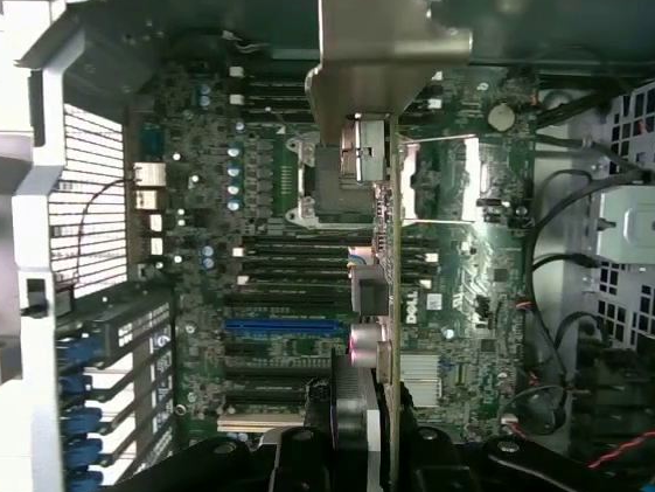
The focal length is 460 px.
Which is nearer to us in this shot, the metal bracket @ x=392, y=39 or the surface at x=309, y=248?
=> That would be the metal bracket @ x=392, y=39.
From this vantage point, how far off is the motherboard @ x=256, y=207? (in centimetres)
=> It's about 36.5 centimeters away.
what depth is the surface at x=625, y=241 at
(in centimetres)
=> That's 27.8 centimeters.
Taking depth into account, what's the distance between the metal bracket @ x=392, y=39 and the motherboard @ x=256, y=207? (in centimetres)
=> Straight line: 29.3 centimeters.
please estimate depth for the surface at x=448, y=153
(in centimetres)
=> It's roughly 35.8 centimeters from the lens.
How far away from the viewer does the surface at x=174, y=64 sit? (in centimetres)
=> Estimated at 35.9 centimeters.
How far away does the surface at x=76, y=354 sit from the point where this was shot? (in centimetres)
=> Around 25.3 centimeters.
